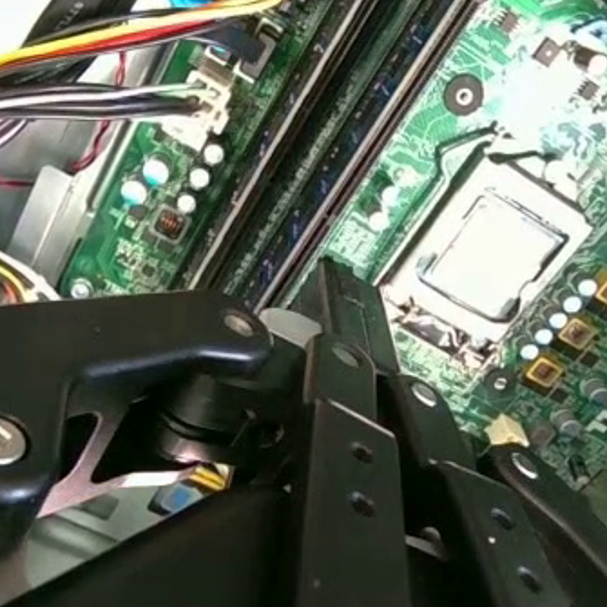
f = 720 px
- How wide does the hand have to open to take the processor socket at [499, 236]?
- Just about 55 millimetres.
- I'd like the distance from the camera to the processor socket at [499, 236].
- Depth: 231 millimetres.
